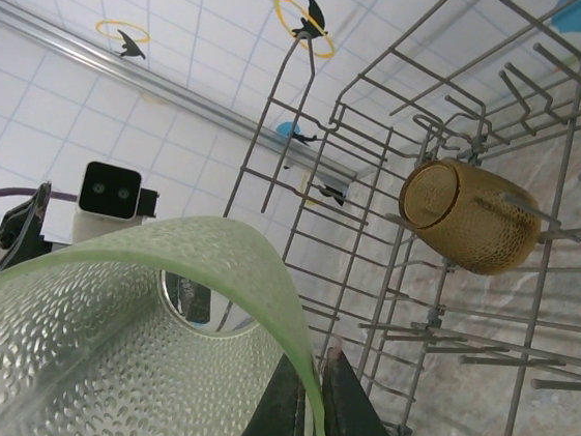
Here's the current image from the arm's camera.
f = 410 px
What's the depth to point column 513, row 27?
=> Point column 513, row 27 sits about 40.7 cm away.
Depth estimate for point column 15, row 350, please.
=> Roughly 9.8 cm.
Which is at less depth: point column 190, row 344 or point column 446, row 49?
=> The closer one is point column 190, row 344.
